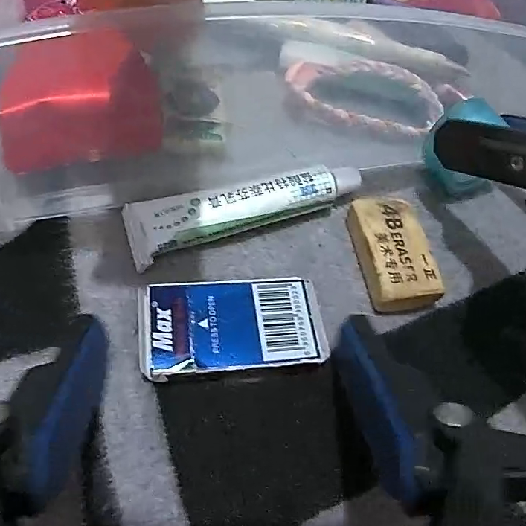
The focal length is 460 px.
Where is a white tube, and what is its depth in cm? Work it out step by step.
Pixel: (236, 212)
Edges: (128, 240), (331, 169)
Span in pixels = sqrt((331 - 128)**2 + (240 - 169)**2) = 215 px
Real span ~ 7.3 cm
Depth = focal length * real span / span in pixels = 460 * 7.3 / 215 = 15.6 cm
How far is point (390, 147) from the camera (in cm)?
17.0
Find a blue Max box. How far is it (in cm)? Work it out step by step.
Pixel: (231, 331)
Edges: (138, 335), (319, 314)
Span in pixels = sqrt((319 - 138)**2 + (335 - 314)**2) = 182 px
Real span ~ 5.1 cm
Depth = focal length * real span / span in pixels = 460 * 5.1 / 182 = 12.9 cm
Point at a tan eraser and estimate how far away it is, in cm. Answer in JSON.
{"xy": [395, 258], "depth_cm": 13.9}
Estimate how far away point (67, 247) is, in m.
0.142
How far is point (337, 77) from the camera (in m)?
0.131
